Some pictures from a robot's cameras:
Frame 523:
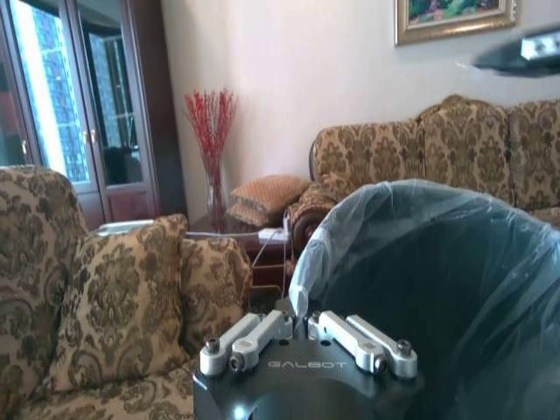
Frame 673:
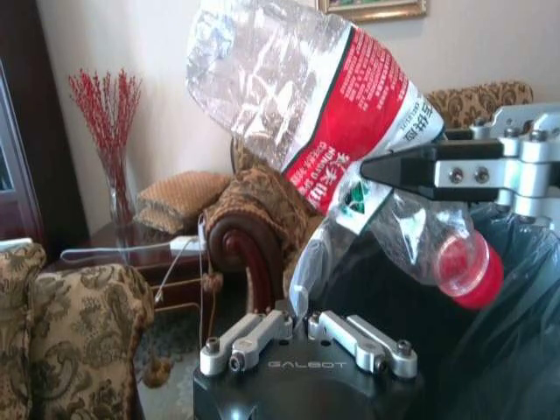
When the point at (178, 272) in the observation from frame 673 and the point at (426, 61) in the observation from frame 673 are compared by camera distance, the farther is the point at (426, 61) in the observation from frame 673.
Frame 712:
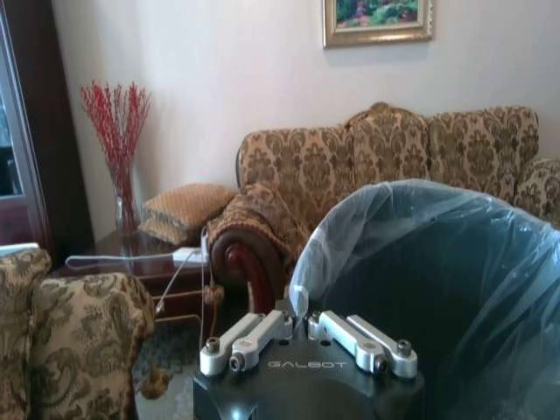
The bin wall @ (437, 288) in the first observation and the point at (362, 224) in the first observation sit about 0.1 m from each other.
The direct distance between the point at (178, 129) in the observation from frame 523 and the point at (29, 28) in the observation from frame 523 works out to 1.1 m.
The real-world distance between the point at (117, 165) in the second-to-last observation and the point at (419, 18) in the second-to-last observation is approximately 2.3 m.
